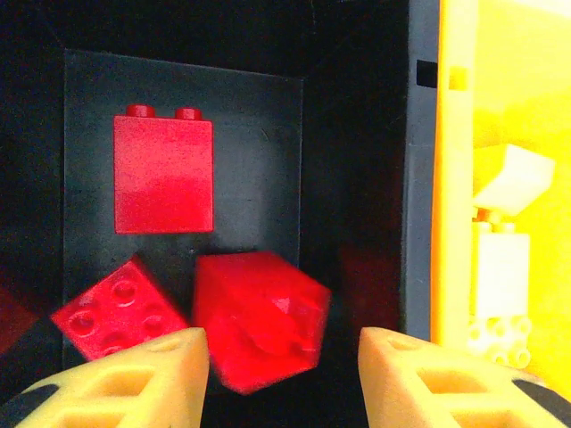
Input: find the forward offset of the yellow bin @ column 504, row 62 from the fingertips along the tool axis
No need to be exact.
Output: 8 cm
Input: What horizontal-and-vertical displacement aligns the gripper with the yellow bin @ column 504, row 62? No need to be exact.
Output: 9 cm to the right; 7 cm up
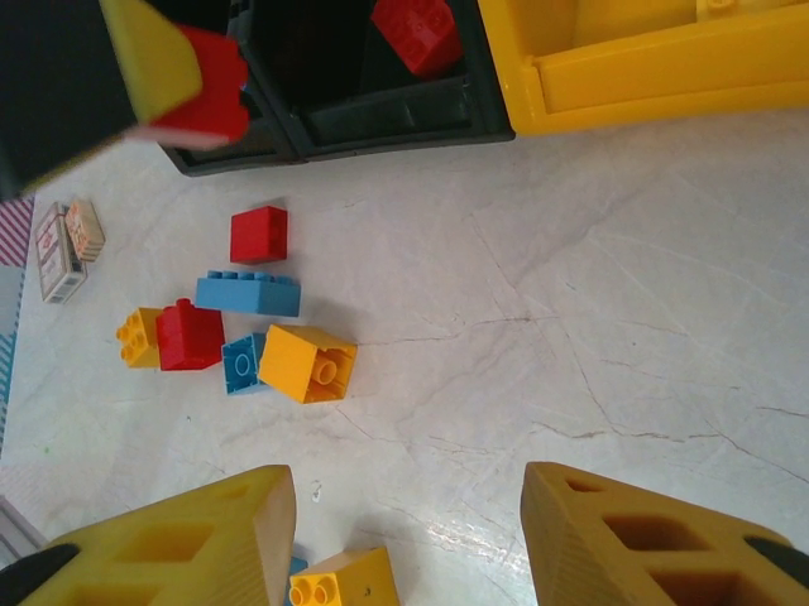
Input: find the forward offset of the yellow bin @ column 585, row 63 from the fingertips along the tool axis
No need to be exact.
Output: 12 cm
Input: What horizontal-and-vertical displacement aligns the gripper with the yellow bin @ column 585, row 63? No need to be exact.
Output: 6 cm to the right; 7 cm up
